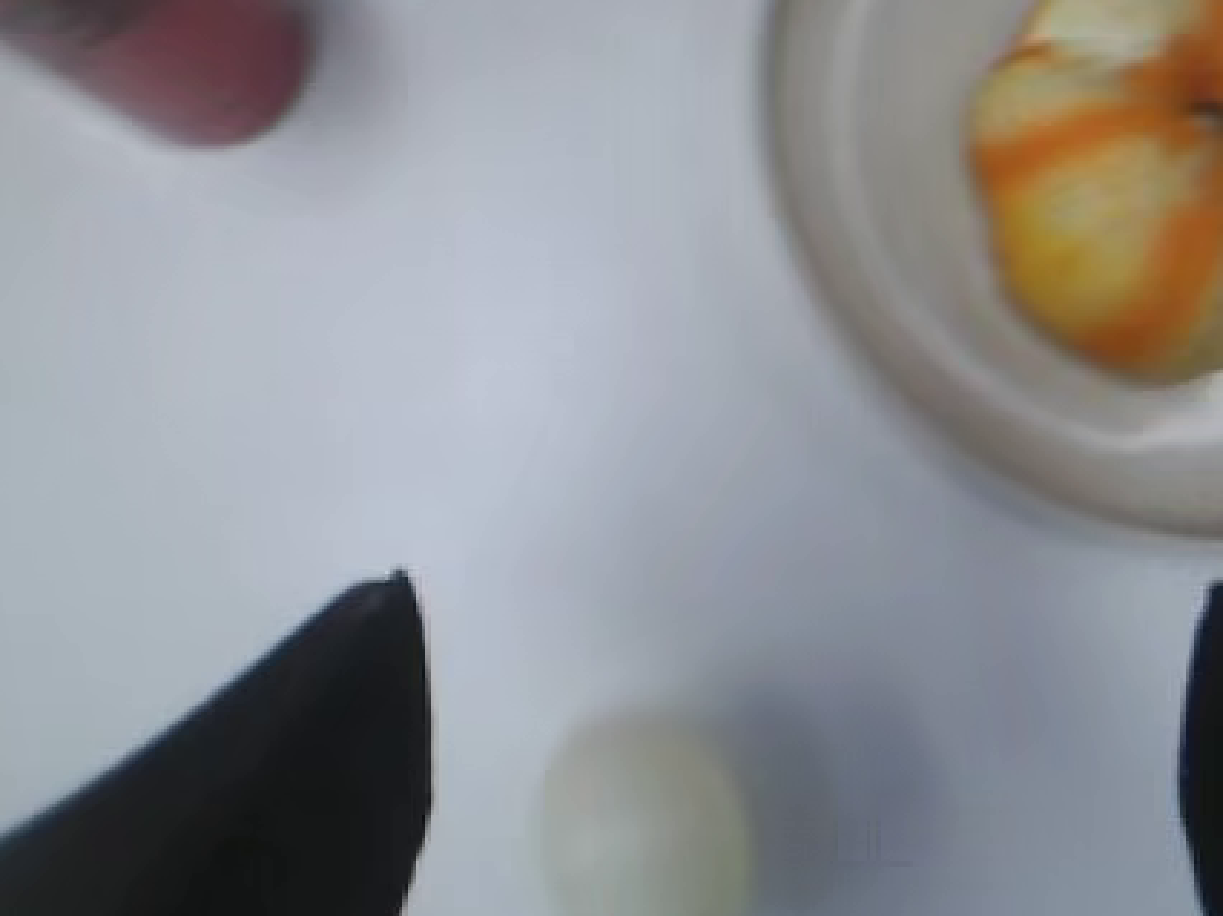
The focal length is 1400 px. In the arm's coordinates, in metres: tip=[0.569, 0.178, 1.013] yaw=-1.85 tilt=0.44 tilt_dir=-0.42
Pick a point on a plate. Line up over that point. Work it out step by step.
Plate: at (848, 99)
Going straight down, the gripper lands at: (731, 523)
Error right in the picture: about 0.027 m
Error up in the picture: about 0.105 m
Picture right, in the arm's axes = (cos(yaw), sin(yaw)) = (cos(-1.85), sin(-1.85)) = (-0.276, -0.961)
Picture up, in the arm's axes = (-sin(yaw), cos(yaw)) = (0.961, -0.276)
Move = error right * picture right + error up * picture up = 0.027 * (-0.276, -0.961) + 0.105 * (0.961, -0.276) = (0.093, -0.055) m
Target = tip + move = (0.569, 0.178) + (0.093, -0.055) = (0.662, 0.123) m
Length of the move = sqrt(0.093^2 + (-0.055)^2) = 0.108 m
Lined up already (within 0.02 m)? 0.108 >= 0.02, so no
